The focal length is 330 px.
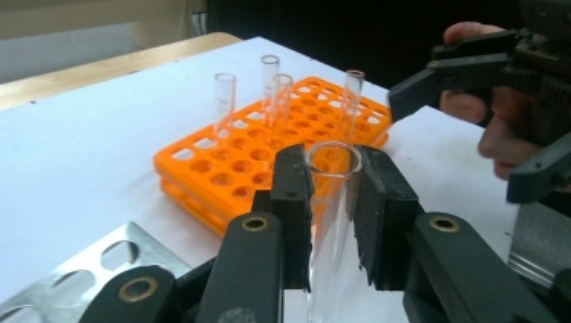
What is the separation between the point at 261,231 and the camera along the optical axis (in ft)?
0.236

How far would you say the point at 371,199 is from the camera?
8.5 centimetres

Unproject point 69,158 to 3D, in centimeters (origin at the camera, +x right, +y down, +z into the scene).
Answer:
(-20.6, -0.3, 32.2)

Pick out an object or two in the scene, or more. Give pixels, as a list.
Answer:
- glass tube (328, 230)

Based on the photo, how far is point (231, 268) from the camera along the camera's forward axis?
61 mm

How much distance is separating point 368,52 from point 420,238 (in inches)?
47.16

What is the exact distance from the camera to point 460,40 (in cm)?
23.9

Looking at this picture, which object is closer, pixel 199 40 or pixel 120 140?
pixel 120 140

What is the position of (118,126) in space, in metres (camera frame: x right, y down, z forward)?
(-0.184, -0.039, 0.372)

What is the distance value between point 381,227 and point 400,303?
199 mm

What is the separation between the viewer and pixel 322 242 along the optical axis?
0.097 m

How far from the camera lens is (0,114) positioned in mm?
364

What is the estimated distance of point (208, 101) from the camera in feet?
1.438

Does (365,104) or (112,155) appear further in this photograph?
(365,104)

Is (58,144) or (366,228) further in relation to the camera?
(58,144)

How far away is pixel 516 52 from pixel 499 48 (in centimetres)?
2.7

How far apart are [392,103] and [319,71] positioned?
34.3 centimetres

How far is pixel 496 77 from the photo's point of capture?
0.207 m
